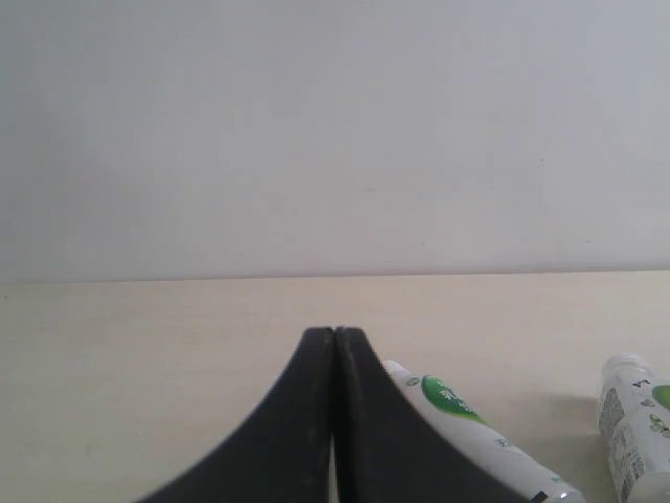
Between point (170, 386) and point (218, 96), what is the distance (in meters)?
0.33

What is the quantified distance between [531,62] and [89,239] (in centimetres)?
60.5

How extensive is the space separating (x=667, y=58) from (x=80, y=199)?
762 mm

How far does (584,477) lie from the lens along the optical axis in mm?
388

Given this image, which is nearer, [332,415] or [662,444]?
[332,415]

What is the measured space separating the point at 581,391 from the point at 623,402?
0.335 feet

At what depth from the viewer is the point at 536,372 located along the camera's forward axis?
1.682ft

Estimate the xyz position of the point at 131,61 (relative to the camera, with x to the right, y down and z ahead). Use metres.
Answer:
(-0.231, -0.192, 0.597)

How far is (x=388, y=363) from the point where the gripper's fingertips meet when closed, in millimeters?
327

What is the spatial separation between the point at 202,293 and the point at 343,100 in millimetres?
303

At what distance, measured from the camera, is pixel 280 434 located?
0.07 m

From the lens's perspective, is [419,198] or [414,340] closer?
[414,340]

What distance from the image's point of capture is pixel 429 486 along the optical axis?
6.1 cm

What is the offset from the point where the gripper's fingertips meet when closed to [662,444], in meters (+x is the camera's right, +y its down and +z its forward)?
(0.212, 0.109, 0.218)

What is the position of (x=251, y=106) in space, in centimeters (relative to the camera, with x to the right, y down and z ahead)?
(-9.9, -14.8, 62.9)

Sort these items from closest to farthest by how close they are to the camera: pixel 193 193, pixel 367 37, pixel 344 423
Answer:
pixel 344 423
pixel 367 37
pixel 193 193

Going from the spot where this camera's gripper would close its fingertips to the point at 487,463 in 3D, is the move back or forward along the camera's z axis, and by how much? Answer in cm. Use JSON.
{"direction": "forward", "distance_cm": 20.5}

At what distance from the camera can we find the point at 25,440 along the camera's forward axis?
41.6 cm

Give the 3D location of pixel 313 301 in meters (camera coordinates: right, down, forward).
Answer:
(-0.024, 0.092, 0.646)

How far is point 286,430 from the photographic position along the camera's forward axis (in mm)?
75

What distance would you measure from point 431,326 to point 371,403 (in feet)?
1.73

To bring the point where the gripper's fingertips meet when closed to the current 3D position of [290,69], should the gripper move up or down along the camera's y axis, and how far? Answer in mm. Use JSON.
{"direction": "up", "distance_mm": 221}

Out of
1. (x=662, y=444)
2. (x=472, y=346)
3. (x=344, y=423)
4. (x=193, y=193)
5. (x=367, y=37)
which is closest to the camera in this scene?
(x=344, y=423)

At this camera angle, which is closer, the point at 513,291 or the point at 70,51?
the point at 70,51

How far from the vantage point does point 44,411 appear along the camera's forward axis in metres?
0.45

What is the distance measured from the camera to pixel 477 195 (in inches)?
27.79

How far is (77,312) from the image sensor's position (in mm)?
612
